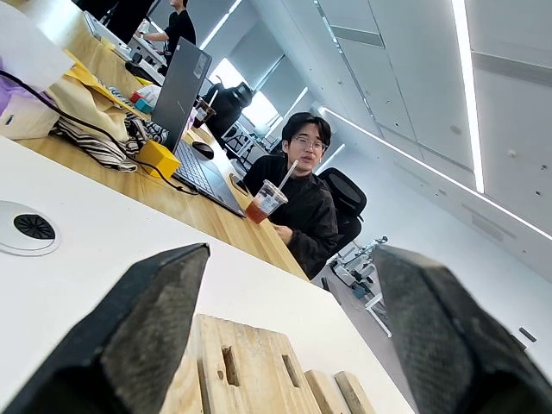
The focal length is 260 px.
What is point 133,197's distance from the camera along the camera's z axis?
401 millimetres

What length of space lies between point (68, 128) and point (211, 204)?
303 millimetres

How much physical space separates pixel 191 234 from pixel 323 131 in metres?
0.855

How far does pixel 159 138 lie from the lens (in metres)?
0.545

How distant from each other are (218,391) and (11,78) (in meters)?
0.383

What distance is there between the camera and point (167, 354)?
0.069 meters

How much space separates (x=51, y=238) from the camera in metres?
0.227

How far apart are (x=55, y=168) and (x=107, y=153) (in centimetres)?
12.5

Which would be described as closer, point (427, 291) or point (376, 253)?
point (427, 291)

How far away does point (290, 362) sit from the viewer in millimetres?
296

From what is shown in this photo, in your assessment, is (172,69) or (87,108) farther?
(172,69)

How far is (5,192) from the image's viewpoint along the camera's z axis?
0.733 ft

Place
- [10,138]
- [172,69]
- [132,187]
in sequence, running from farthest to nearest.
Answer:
[172,69] > [132,187] > [10,138]

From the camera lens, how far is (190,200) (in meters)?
0.551

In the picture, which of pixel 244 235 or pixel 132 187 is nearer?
pixel 132 187

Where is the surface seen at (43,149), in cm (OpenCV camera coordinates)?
(-30.5, -9.8, 32.9)

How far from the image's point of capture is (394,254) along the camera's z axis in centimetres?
8.2

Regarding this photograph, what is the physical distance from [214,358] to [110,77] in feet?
3.120

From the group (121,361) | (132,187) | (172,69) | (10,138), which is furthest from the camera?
(172,69)

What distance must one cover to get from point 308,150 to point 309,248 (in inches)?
15.97

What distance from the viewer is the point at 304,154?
1.080 m

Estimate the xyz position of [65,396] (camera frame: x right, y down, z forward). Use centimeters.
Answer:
(-3.9, 3.0, 4.6)

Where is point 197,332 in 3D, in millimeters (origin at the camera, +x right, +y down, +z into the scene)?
(-78, 94, 233)
